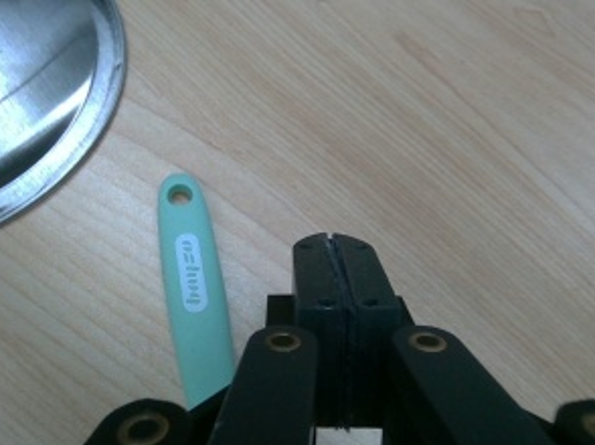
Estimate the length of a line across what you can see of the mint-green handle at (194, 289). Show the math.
Physical span ~ 1.7 cm
Endpoints: (164, 294), (220, 285)
Span in pixels = sqrt((220 - 164)**2 + (294 - 285)**2) = 57 px
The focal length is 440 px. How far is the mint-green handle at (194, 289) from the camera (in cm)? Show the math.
Distance from the camera = focal length * physical span / span in pixels = 440 * 1.7 / 57 = 13.1 cm
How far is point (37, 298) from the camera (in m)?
0.132
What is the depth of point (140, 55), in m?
0.164
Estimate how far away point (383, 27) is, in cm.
18.5
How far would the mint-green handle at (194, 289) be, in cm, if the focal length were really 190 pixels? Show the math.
Distance from the camera = focal length * physical span / span in pixels = 190 * 1.7 / 57 = 5.7 cm
